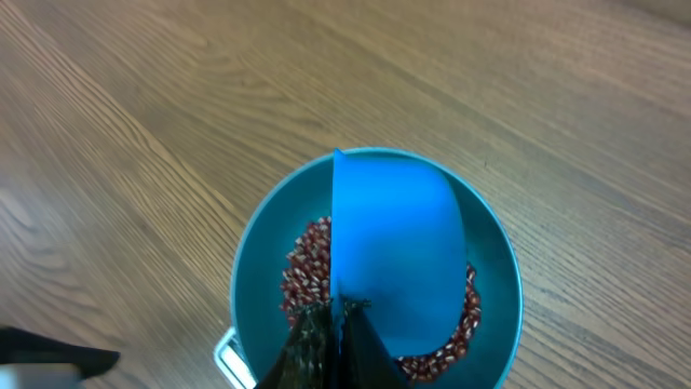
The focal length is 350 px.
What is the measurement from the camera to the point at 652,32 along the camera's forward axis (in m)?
0.305

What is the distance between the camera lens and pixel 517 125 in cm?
30.8

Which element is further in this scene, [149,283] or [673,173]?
[149,283]

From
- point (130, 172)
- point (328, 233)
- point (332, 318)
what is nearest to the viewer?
point (332, 318)

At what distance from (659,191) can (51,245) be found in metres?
0.583

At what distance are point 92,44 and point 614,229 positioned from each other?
606mm

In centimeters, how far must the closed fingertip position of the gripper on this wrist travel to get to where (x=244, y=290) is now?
14.3

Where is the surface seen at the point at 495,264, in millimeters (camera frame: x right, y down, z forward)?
(89, 42, 204)

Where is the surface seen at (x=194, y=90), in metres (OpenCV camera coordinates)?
(-0.167, -0.116, 0.393)

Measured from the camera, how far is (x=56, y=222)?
0.388 metres

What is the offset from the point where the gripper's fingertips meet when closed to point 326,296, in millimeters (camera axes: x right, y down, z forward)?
(-11, 39, 154)

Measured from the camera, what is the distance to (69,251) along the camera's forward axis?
37.5 cm

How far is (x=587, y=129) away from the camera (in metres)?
0.295

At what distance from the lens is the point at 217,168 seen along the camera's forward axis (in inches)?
14.21

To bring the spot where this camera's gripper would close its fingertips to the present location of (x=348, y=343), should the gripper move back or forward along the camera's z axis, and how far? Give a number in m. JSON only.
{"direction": "back", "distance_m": 0.022}

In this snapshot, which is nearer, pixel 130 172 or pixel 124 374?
pixel 124 374

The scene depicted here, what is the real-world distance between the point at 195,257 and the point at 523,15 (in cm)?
39.4

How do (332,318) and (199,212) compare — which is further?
(199,212)

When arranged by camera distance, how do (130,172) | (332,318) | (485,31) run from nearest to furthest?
(332,318), (485,31), (130,172)

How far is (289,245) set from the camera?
0.256 metres

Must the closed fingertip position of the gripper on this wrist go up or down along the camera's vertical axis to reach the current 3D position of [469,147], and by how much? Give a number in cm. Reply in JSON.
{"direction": "up", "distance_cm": 7.5}

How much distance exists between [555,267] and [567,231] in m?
0.030

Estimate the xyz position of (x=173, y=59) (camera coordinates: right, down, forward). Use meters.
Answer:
(-0.200, -0.157, 0.412)

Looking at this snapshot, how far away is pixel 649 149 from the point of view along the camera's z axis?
28.1 cm

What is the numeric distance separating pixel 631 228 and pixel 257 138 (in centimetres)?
33.5

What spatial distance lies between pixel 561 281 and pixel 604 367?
0.063 meters

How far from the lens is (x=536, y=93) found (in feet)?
1.023
